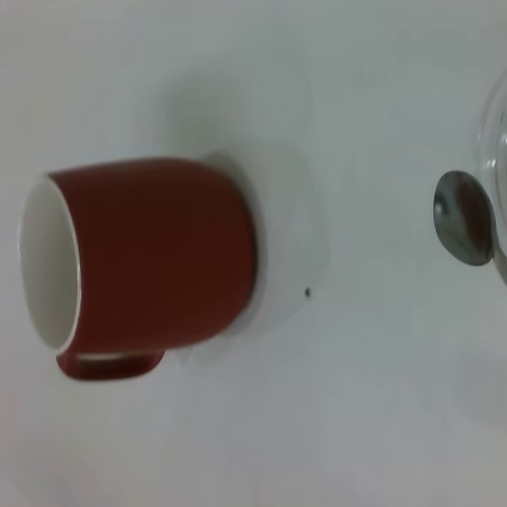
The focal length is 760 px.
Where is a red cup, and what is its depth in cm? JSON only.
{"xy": [139, 256], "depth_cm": 31.5}
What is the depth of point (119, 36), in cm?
45.9
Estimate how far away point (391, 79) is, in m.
0.28
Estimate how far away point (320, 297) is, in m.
0.32
